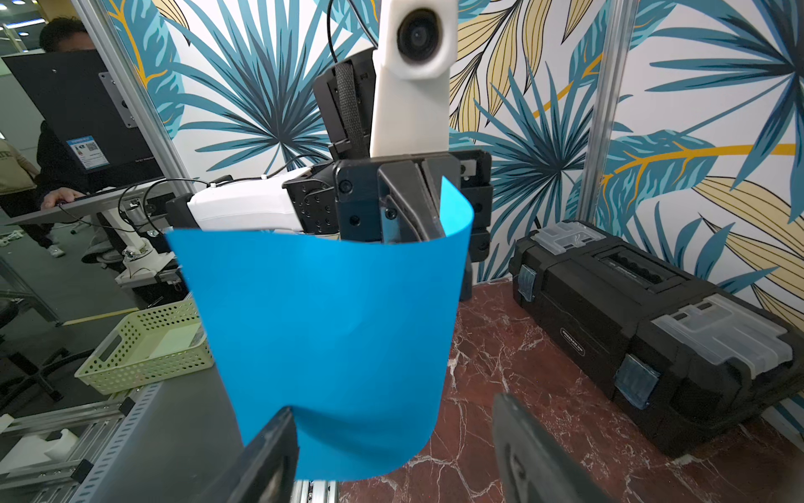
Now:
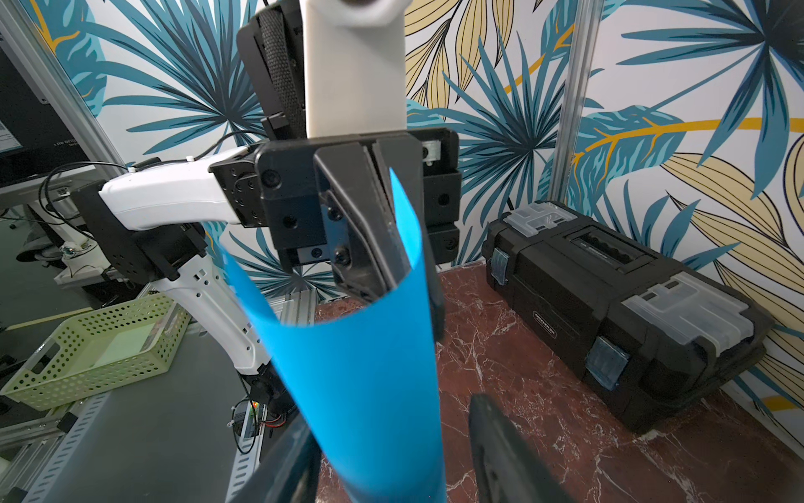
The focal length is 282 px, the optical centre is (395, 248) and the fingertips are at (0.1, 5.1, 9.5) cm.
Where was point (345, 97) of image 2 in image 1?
[402, 128]
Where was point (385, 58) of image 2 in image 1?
[434, 100]
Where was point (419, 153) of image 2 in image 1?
[458, 169]
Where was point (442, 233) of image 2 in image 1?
[476, 235]
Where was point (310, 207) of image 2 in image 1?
[371, 209]
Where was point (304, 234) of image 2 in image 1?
[364, 231]
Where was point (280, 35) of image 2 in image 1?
[351, 81]
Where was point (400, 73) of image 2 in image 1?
[445, 109]
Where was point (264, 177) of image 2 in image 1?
[340, 186]
